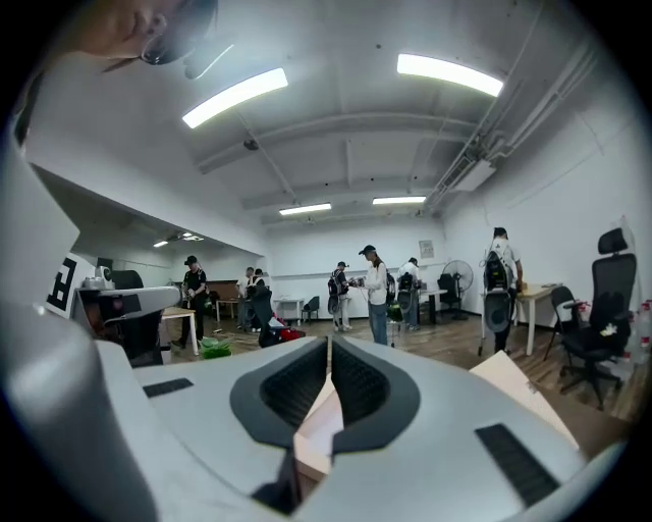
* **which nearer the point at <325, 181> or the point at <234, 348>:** the point at <234, 348>
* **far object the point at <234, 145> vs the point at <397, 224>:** the point at <397, 224>
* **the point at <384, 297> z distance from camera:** 2.08 meters
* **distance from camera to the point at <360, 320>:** 4.13 meters
